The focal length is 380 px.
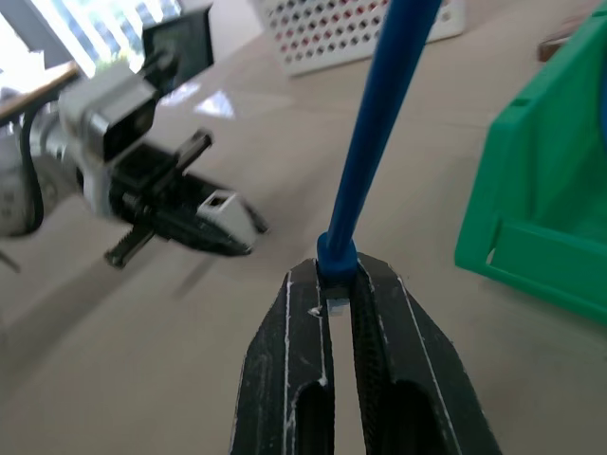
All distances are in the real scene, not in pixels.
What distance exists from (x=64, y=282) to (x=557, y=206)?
378 millimetres

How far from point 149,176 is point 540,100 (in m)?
0.211

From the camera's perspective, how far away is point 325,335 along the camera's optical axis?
0.067m

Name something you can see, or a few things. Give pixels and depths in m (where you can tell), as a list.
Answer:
- cable (380, 123)
- coupler (224, 210): 0.234 m

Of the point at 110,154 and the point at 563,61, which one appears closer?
the point at 563,61

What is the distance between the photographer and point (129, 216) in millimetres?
262

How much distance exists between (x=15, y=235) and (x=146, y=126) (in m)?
0.135

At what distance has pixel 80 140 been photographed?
215 mm

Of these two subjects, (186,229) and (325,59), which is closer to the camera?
(186,229)

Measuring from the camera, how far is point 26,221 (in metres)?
0.257

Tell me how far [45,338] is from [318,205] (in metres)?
0.233

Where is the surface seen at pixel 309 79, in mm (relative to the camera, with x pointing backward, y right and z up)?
(-476, 14, 191)

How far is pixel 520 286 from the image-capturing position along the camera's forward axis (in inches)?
5.95

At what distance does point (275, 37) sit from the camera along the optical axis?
0.475 metres

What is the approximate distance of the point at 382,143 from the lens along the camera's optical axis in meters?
0.065

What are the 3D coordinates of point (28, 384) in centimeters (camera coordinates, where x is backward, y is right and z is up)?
(-25.5, -18.5, -10.6)

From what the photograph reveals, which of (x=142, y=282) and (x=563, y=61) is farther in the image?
(x=142, y=282)

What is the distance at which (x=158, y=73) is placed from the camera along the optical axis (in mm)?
227
